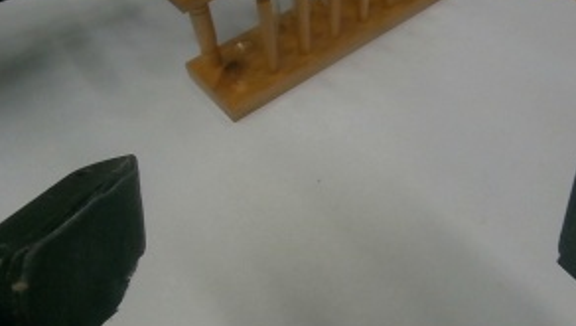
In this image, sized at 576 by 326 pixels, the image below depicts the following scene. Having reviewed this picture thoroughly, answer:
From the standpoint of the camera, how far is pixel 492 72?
315 mm

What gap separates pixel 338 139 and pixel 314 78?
0.07 m

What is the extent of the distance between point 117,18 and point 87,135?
5.87 inches

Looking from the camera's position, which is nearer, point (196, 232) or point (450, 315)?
point (450, 315)

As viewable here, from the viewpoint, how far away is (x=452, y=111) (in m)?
0.29

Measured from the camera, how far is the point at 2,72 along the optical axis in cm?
37.1

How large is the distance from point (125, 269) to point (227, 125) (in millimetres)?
230

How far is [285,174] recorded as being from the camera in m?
0.28

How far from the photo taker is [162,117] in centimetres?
32.0

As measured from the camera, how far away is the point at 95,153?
11.96 inches

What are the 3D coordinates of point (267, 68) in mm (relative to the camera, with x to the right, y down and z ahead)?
(-15, -71, 319)

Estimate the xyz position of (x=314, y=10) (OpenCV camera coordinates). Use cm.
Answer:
(2.3, -12.8, 35.5)

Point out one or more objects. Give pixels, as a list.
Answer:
- wooden rack (314,8)

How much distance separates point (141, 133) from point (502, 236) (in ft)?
0.80

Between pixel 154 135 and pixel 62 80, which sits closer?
pixel 154 135

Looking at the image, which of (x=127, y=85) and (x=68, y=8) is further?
(x=68, y=8)

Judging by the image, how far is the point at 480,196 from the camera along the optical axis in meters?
0.25

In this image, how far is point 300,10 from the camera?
29.7 cm
